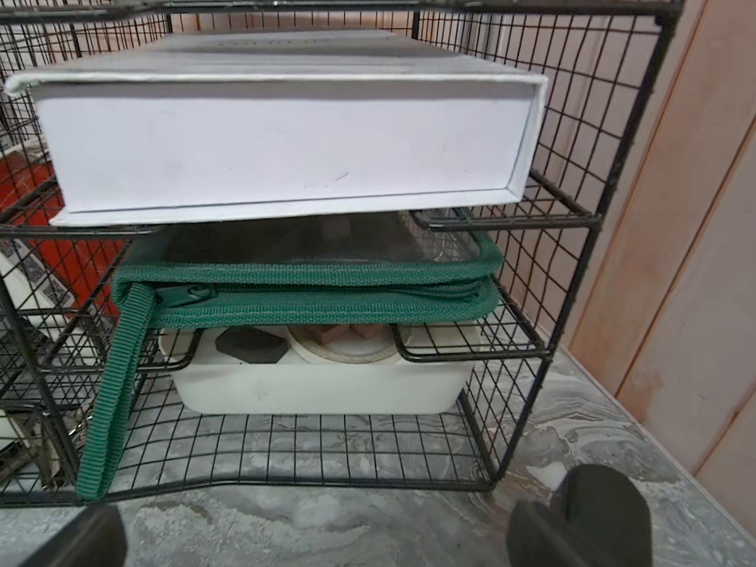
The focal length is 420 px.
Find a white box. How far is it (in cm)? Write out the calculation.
Position in the image: (245, 124)
Endpoints: (44, 135), (544, 109)
Span in pixels = sqrt((544 - 44)**2 + (135 - 109)**2) = 501 px
True span ~ 16.4 cm
Distance from the camera = focal length * true span / span in pixels = 420 * 16.4 / 501 = 13.7 cm
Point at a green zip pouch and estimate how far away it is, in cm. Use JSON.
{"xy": [329, 268], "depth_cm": 18.4}
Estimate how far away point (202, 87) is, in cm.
13.4
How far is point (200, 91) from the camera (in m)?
0.134
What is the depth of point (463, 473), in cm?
23.9
